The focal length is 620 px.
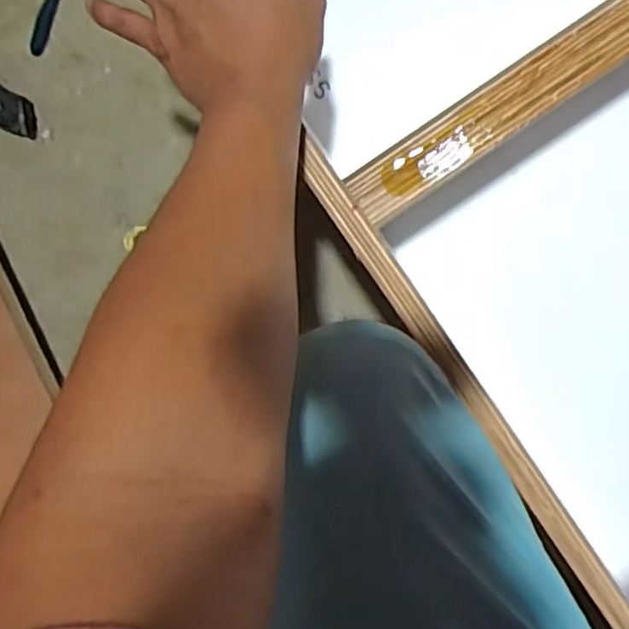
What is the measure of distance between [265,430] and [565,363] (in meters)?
0.469

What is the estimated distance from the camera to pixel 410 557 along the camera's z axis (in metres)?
0.336

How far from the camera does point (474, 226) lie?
0.602 meters

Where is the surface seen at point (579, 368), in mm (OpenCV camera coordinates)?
(277, 57, 614)

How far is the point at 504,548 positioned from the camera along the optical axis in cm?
34.7

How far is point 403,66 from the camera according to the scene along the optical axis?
594 mm

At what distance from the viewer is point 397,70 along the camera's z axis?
0.595 meters

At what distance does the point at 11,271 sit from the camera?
2.163 feet

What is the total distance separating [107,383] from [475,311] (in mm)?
471

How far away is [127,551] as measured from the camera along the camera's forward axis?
0.188 m

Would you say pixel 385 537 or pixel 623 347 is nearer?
pixel 385 537

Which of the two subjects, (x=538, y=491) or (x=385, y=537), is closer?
(x=385, y=537)

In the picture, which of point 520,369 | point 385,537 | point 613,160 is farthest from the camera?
point 520,369

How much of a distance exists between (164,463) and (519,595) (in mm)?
234

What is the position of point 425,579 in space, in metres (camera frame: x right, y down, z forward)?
(0.061, 0.137, 0.336)

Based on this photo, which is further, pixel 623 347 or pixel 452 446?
pixel 623 347

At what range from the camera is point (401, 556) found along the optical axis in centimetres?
33.5

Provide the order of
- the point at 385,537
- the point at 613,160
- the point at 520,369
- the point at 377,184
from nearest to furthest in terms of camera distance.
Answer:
1. the point at 385,537
2. the point at 377,184
3. the point at 613,160
4. the point at 520,369

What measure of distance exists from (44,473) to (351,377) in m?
0.181

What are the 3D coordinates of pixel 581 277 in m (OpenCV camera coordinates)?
(0.278, -0.038, 0.602)

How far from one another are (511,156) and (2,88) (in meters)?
0.496

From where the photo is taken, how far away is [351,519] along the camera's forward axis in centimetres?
33.1

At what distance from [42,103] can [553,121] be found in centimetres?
49.9
